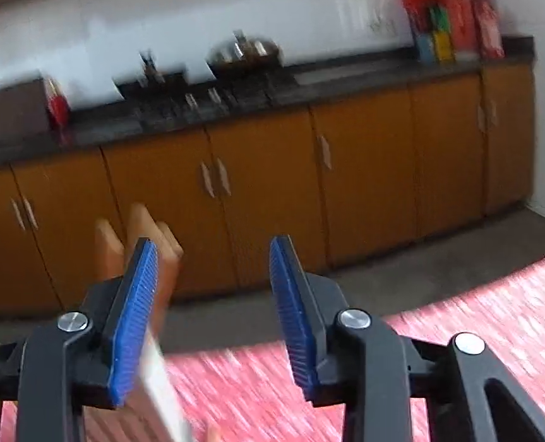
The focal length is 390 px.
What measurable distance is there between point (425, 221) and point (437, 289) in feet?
1.087

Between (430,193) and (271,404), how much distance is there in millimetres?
1411

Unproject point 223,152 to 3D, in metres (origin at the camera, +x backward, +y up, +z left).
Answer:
(-1.350, 0.239, 0.170)

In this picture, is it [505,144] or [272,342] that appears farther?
[505,144]

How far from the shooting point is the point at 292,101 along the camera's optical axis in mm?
1329

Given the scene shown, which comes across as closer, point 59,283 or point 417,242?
point 59,283

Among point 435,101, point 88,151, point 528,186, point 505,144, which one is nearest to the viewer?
point 88,151

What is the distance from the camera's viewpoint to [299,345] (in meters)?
0.087

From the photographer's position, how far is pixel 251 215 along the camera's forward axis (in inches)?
57.76

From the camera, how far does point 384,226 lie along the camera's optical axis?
1600mm

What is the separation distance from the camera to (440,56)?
1.695m

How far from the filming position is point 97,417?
257 mm

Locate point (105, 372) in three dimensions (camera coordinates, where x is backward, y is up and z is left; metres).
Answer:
(-0.072, -0.033, 0.033)

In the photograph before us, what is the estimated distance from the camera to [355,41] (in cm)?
182.0

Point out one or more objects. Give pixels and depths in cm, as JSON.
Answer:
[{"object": "holder", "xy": [146, 415], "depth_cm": 26.2}]

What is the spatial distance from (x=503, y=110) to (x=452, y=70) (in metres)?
0.344

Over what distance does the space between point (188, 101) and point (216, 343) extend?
3.079 feet

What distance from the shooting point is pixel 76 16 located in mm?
1527
